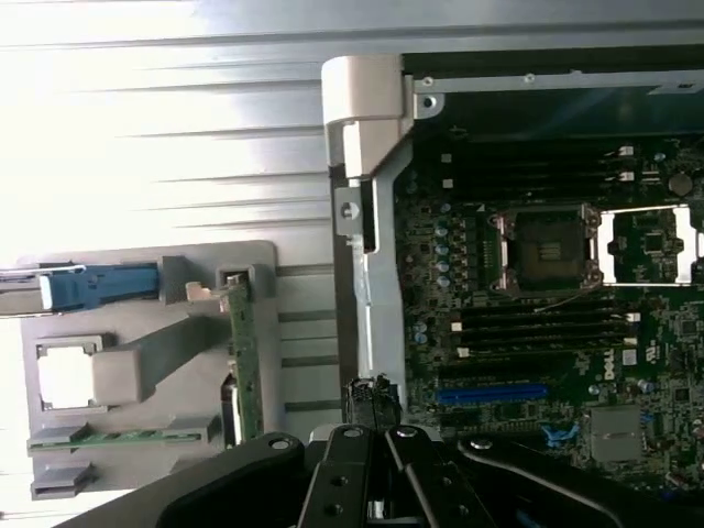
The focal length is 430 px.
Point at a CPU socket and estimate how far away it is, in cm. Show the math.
Pixel: (548, 242)
Endpoints: (501, 252), (596, 249)
Size in the image = √((596 − 501)² + (252 − 249)²) = 95 px
True size ≈ 8.1 cm
Distance from the camera = focal length × true size ÷ size in the image = 430 × 8.1 ÷ 95 = 36.7 cm
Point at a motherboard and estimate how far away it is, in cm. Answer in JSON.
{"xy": [551, 264], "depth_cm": 36.0}
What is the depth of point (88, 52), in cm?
36.5
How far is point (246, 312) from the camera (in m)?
0.322
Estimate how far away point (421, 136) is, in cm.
32.6
